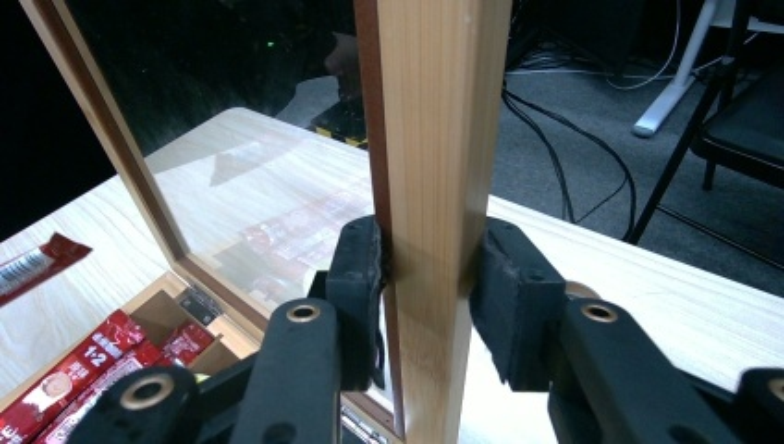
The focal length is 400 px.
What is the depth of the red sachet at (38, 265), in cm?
20.7
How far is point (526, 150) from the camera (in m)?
1.471
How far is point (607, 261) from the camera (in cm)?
33.4
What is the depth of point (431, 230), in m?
0.084
